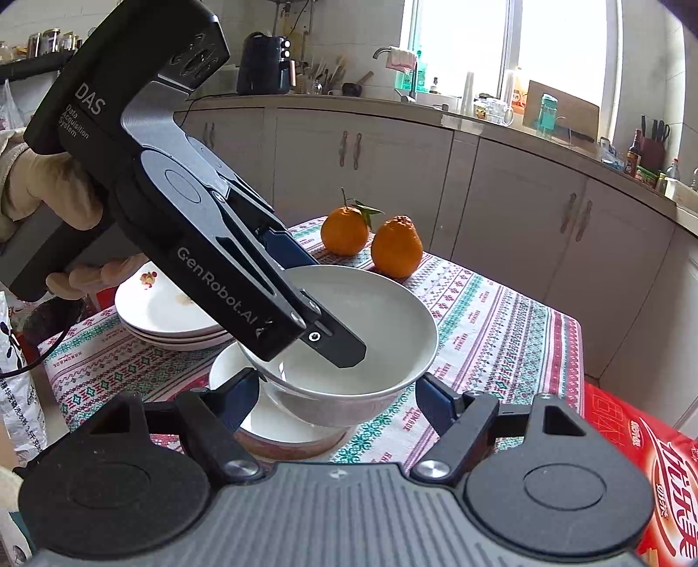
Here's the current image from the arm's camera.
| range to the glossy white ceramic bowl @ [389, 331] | 0.187 meters. |
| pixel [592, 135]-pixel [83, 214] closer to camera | Pixel [83, 214]. |
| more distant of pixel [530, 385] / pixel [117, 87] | Pixel [530, 385]. |
